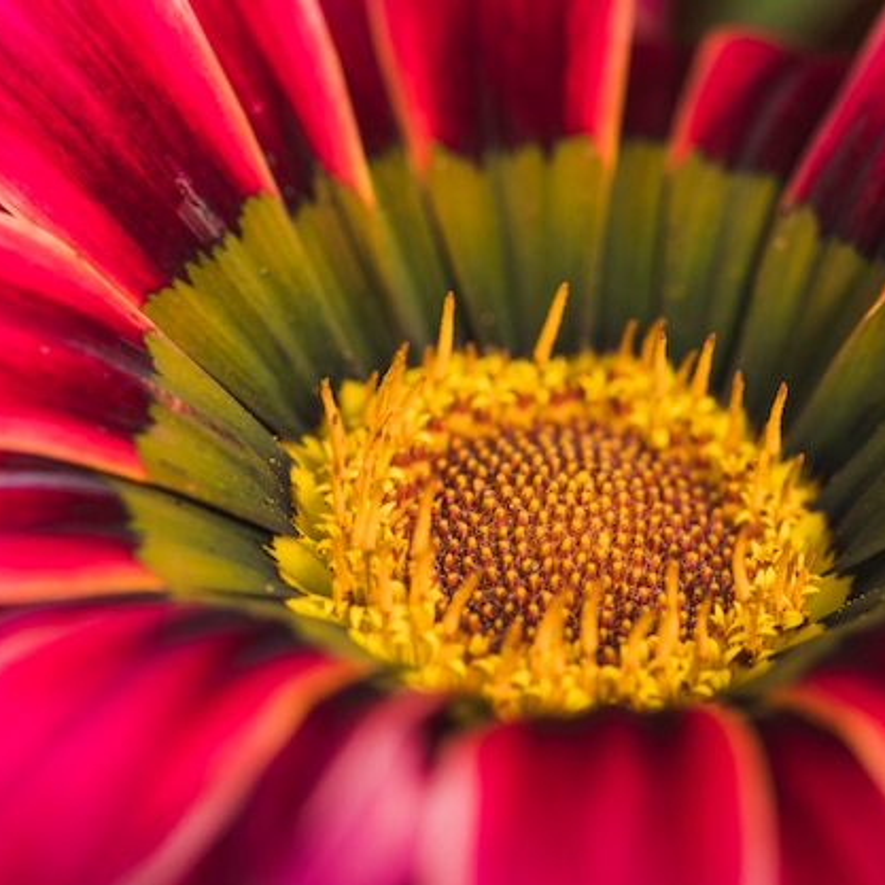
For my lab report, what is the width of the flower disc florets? approx. 2.0 centimeters
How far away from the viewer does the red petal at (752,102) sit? approx. 10.6 centimeters
